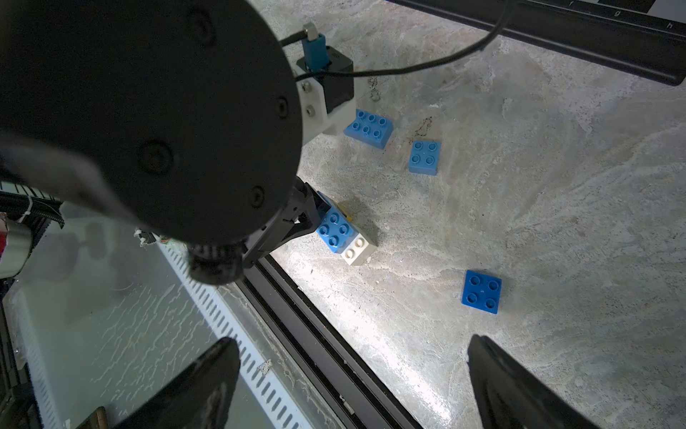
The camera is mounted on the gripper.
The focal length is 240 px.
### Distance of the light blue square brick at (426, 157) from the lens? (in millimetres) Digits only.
274

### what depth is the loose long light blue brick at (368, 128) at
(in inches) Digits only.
11.9

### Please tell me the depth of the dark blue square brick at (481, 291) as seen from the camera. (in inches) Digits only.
9.3

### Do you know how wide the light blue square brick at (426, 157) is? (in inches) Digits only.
1.2

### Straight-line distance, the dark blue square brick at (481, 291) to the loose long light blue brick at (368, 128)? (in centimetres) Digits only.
21.0

